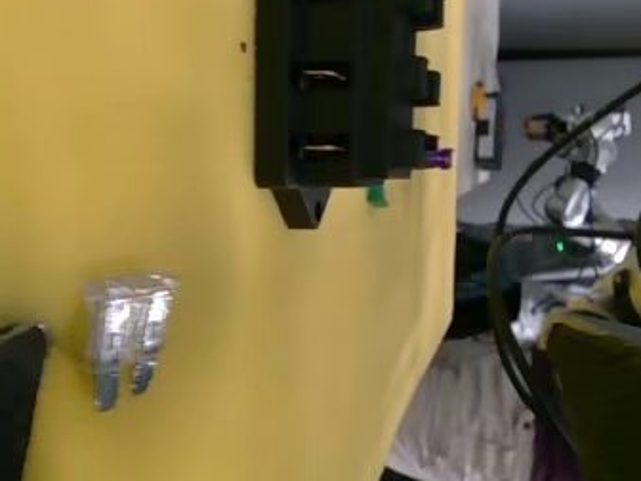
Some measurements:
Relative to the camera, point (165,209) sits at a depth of 0.120 m.
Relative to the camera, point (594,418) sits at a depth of 0.093 m.
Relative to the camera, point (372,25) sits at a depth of 0.156 m.
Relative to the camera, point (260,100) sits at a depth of 0.156 m.
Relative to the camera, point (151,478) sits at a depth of 0.115 m.
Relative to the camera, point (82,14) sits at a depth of 0.097 m.
